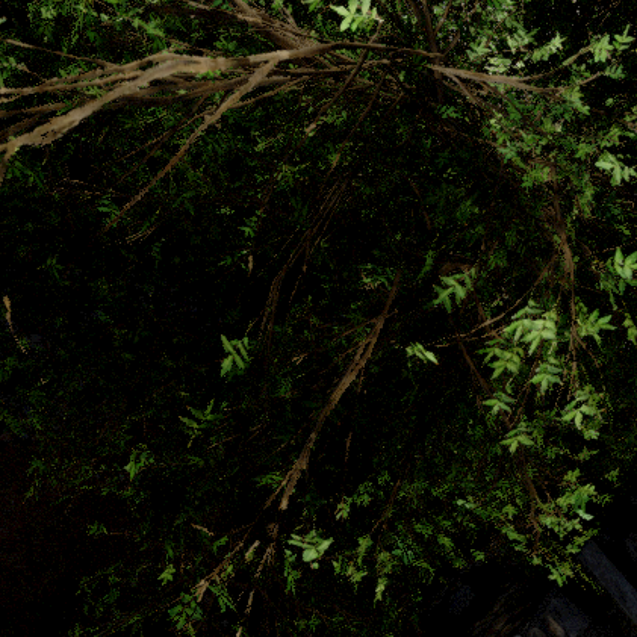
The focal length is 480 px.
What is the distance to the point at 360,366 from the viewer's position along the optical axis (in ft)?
4.07

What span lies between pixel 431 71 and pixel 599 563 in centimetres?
443

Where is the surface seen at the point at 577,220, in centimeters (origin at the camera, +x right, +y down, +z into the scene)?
(119, -44, 213)

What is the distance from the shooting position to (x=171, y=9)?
1582mm

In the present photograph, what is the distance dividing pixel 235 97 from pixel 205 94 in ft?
0.43

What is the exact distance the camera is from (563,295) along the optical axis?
1.84 m

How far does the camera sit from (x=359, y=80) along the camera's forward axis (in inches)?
64.7

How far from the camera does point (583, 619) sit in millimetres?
3853

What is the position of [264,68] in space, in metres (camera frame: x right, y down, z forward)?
(-0.10, -0.48, 1.01)

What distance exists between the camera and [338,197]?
1483mm

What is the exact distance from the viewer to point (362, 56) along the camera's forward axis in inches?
48.1

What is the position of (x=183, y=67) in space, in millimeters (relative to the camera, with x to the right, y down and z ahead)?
(-217, -417, 893)

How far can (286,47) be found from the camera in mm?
1545

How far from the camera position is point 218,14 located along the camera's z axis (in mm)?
1541
